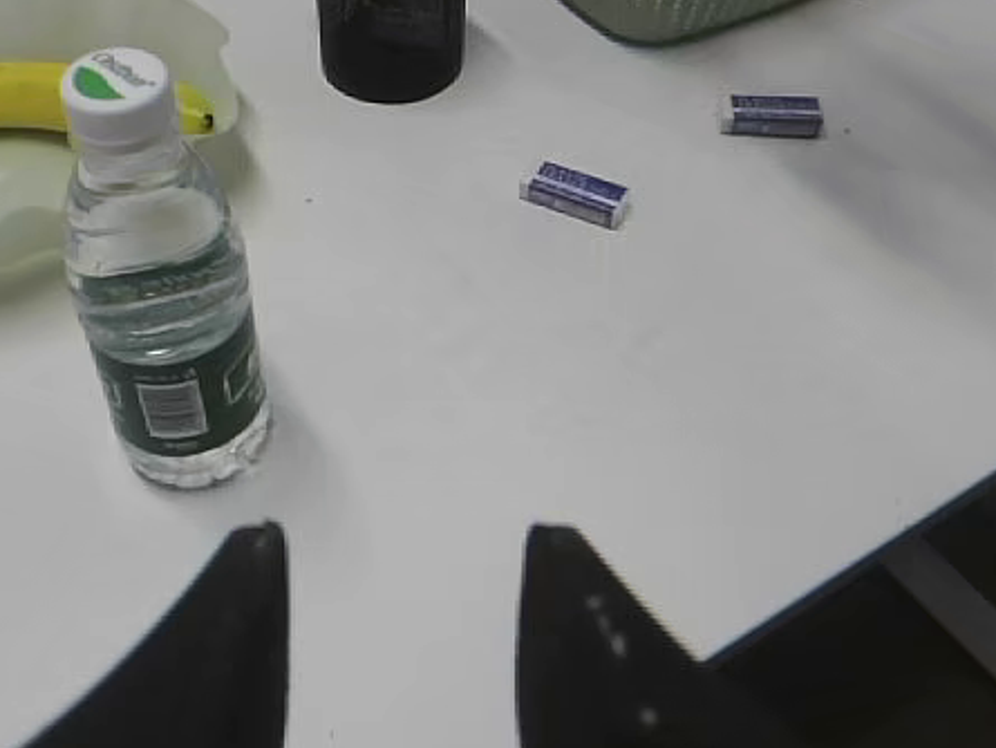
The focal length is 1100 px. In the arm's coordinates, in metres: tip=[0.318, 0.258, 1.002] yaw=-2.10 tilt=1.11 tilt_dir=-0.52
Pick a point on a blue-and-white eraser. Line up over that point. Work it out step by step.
Blue-and-white eraser: at (578, 193)
Where the gripper would land: below the image
Gap right in the image ≈ 0.086 m
Gap up in the image ≈ 0.328 m
Image right, in the arm's axes = (cos(yaw), sin(yaw)) = (cos(-2.10), sin(-2.10)) = (-0.505, -0.863)
Image up, in the arm's axes = (-sin(yaw), cos(yaw)) = (0.863, -0.505)
Move = gap right × image right + gap up × image up = 0.086 × (-0.505, -0.863) + 0.328 × (0.863, -0.505) = (0.240, -0.240) m
Target = tip + move = (0.318, 0.258) + (0.240, -0.240) = (0.558, 0.018) m
Distance to move = √(0.240² + (-0.240)²) = 0.339 m
Lined up to begin with (within 0.02 m)? 0.339 ≥ 0.02, so no
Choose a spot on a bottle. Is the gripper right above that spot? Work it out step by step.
Bottle: at (155, 242)
Where the gripper would land: below the image
Gap right in the image ≈ -0.071 m
Gap up in the image ≈ 0.179 m
Image right, in the arm's axes = (cos(yaw), sin(yaw)) = (cos(-2.10), sin(-2.10)) = (-0.505, -0.863)
Image up, in the arm's axes = (-sin(yaw), cos(yaw)) = (0.863, -0.505)
Move = gap right × image right + gap up × image up = -0.071 × (-0.505, -0.863) + 0.179 × (0.863, -0.505) = (0.190, -0.029) m
Target = tip + move = (0.318, 0.258) + (0.190, -0.029) = (0.508, 0.229) m
Distance to move = √(0.190² + (-0.029)²) = 0.192 m
Lined up (within 0.02 m)? 0.192 ≥ 0.02, so no
